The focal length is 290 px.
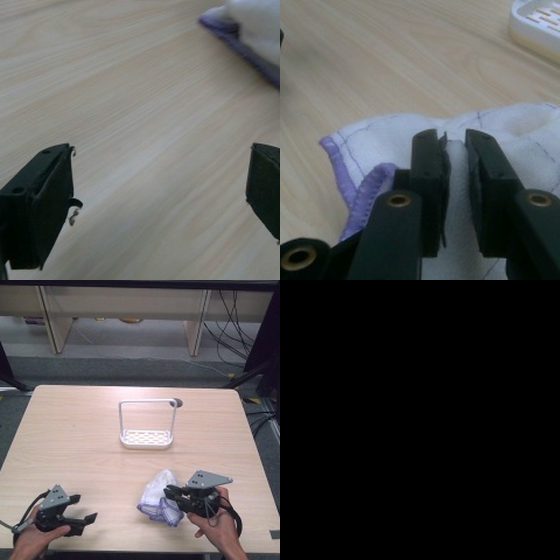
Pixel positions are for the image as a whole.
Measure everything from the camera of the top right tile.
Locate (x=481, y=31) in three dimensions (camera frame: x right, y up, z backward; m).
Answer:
(0.066, 0.116, -0.309)

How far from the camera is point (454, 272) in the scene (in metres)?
0.091

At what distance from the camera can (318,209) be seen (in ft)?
0.659

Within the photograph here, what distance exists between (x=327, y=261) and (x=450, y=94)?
214 mm

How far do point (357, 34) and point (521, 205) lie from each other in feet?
1.020

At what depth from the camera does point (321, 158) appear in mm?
227

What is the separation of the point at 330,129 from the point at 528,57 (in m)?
0.194

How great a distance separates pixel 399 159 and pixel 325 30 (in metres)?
0.267

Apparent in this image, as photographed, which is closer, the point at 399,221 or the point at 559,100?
the point at 399,221

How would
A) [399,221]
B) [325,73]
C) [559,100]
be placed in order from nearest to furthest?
[399,221] < [559,100] < [325,73]

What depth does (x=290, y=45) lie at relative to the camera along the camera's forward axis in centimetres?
33.1

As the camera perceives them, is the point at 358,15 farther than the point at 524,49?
Yes

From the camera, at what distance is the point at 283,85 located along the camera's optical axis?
0.287 meters

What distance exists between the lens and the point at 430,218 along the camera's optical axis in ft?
0.247

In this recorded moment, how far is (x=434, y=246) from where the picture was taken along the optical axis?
77 mm

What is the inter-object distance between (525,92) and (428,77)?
87mm

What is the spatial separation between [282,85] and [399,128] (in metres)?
0.192

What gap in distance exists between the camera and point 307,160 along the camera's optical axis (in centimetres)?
22.7

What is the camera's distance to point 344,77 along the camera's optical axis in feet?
0.935

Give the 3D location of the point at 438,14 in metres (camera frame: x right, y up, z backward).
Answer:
(0.021, 0.148, -0.340)

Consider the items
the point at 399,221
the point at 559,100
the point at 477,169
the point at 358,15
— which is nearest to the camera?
the point at 399,221

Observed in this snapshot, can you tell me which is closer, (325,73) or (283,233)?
(283,233)

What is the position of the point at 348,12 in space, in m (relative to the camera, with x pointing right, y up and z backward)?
(-0.090, 0.159, -0.362)
